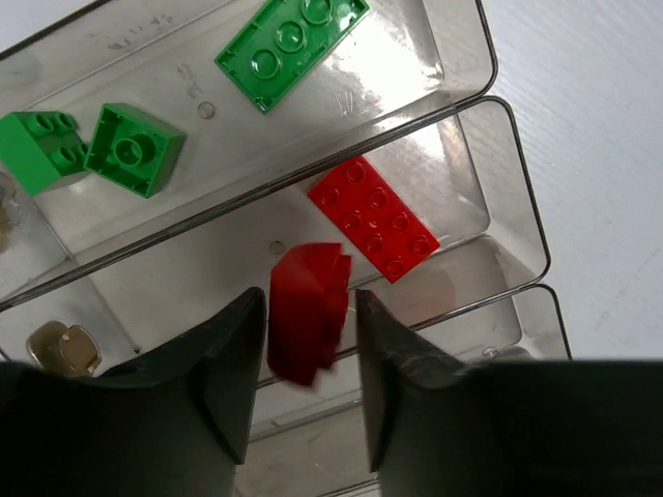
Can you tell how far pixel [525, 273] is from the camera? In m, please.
0.225 m

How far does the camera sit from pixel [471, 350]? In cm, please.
24.9 cm

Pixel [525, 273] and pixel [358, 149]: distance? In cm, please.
13.4 cm

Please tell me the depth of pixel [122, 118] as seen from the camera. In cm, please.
18.1 cm

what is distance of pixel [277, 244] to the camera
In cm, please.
22.5 cm

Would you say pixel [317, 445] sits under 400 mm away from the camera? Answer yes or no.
Yes

